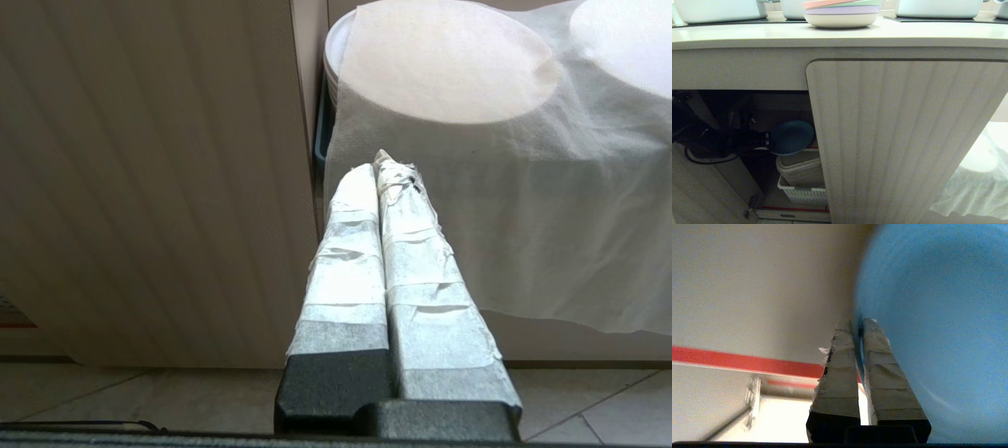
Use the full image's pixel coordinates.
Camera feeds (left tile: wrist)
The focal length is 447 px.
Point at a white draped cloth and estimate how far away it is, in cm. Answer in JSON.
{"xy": [588, 225], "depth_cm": 44.7}
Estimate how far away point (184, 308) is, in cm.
57.3
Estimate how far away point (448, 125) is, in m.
0.389
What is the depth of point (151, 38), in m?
0.310
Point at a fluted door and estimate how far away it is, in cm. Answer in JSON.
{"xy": [101, 156], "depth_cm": 39.1}
